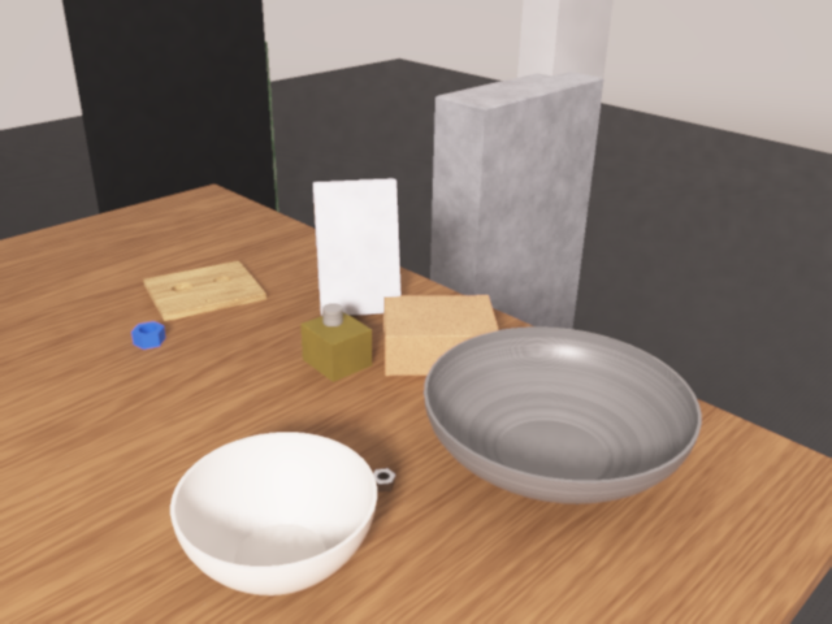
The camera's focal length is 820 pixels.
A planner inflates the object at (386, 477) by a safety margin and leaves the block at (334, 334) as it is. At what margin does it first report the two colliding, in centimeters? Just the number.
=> 17.0
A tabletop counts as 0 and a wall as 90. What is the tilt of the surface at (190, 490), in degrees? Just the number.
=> 77
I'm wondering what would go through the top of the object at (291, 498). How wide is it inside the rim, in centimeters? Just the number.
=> 15.1
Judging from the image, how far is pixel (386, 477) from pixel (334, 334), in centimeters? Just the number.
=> 20.1
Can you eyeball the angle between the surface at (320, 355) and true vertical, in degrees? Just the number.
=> 0
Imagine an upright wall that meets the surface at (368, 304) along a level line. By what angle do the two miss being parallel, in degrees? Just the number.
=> 16
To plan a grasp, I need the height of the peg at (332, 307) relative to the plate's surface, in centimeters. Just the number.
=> 1.8
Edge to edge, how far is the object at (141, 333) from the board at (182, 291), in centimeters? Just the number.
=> 3.1
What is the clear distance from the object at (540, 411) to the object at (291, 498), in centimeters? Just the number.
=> 7.6
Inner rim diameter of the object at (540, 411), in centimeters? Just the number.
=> 24.6
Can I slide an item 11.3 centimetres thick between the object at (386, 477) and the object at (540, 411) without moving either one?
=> no
